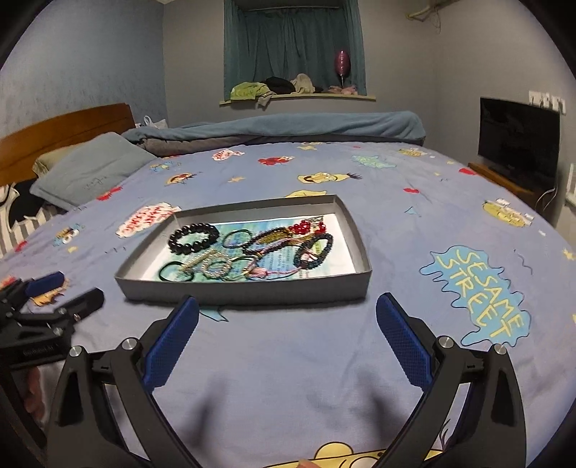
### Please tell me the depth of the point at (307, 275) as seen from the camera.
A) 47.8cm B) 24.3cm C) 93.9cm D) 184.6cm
B)

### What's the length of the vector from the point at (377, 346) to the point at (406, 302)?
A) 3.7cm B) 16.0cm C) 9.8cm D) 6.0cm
D)

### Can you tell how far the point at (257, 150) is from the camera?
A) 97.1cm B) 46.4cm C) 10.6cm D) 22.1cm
A)

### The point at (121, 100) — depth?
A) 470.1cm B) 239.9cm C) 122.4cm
C)

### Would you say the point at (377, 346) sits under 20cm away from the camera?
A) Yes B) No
A)

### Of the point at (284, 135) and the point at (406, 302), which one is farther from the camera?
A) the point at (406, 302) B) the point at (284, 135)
B)

